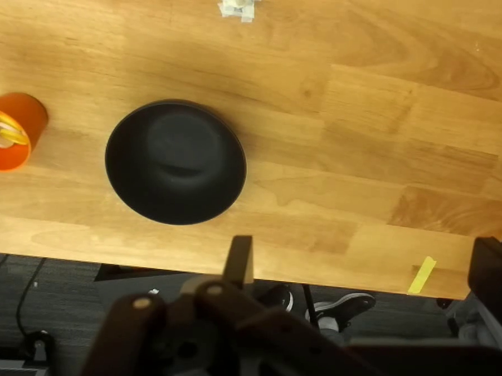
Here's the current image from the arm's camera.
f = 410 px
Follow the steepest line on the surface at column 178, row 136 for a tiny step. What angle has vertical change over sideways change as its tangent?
2 degrees.
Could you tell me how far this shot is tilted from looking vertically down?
31 degrees.
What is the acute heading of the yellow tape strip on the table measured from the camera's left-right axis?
78 degrees.
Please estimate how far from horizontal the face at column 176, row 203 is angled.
62 degrees.
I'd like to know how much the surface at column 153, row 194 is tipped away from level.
59 degrees.
